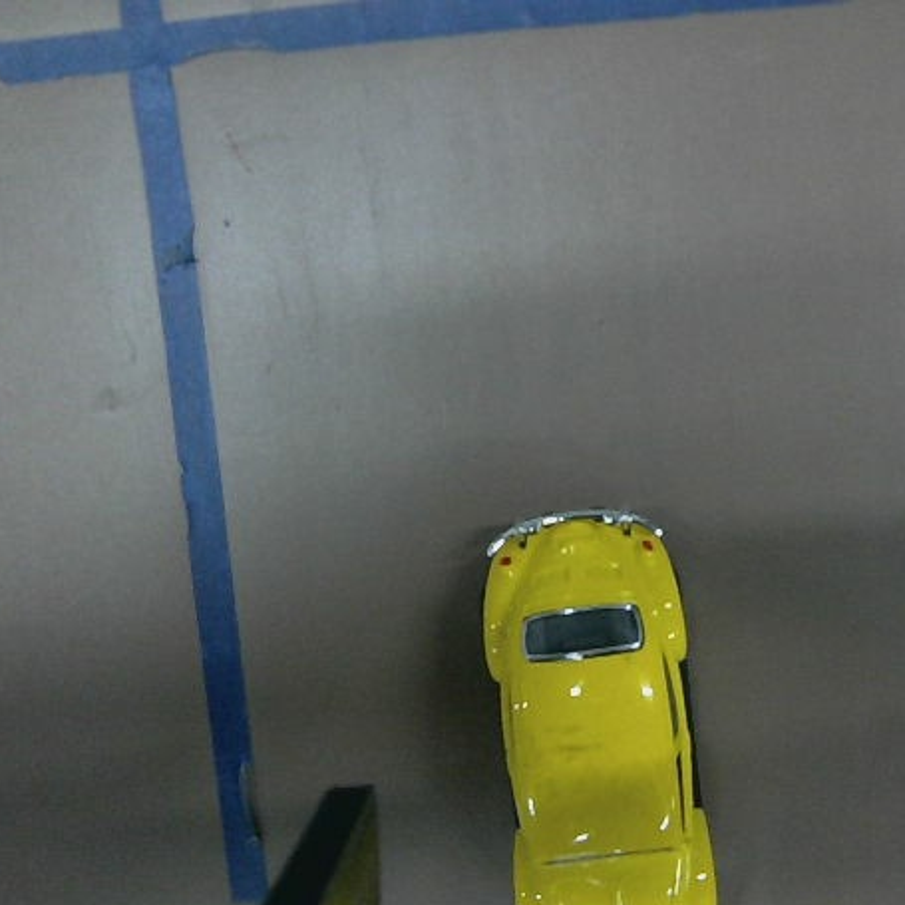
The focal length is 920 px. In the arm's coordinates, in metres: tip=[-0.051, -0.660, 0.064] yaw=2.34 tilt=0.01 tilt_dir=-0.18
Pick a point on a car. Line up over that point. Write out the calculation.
Car: pixel (583, 611)
Where the gripper would land: (638, 733)
Offset right in the picture ≈ -0.011 m
Offset up in the picture ≈ 0.025 m
Picture right, in the arm's axes = (cos(yaw), sin(yaw)) = (cos(2.34), sin(2.34)) = (-0.696, 0.718)
Picture up, in the arm's axes = (-sin(yaw), cos(yaw)) = (-0.718, -0.696)
Move = offset right * picture right + offset up * picture up = -0.011 * (-0.696, 0.718) + 0.025 * (-0.718, -0.696) = (-0.010, -0.025) m
Goal = tip + move = (-0.051, -0.660) + (-0.010, -0.025) = (-0.061, -0.685) m
Distance to move = sqrt((-0.010)^2 + (-0.025)^2) = 0.027 m
Lined up before moving (within 0.02 m)? 0.027 >= 0.02, so no
